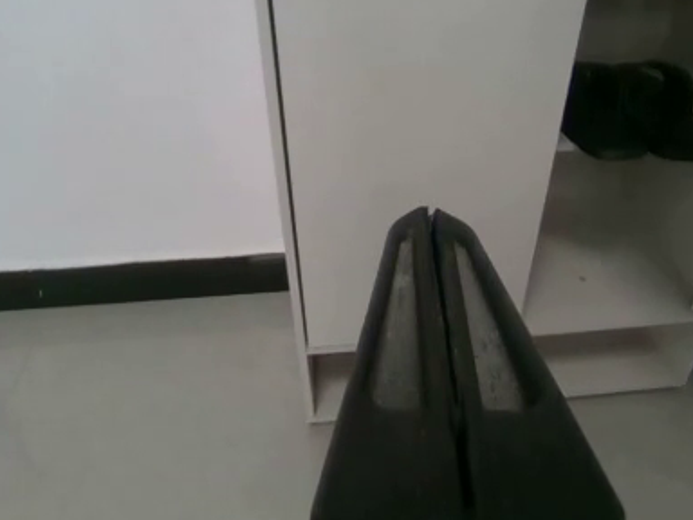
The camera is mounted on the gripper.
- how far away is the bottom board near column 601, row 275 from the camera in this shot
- I'd say 78.9 cm.
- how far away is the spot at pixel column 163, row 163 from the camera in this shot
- I'd say 84.6 cm.
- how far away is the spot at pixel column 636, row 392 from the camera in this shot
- I'd say 82.3 cm.
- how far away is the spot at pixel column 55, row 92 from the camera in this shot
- I'd say 77.5 cm.
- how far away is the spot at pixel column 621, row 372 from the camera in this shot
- I'd say 81.8 cm.
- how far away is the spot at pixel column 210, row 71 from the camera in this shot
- I'd say 77.0 cm.
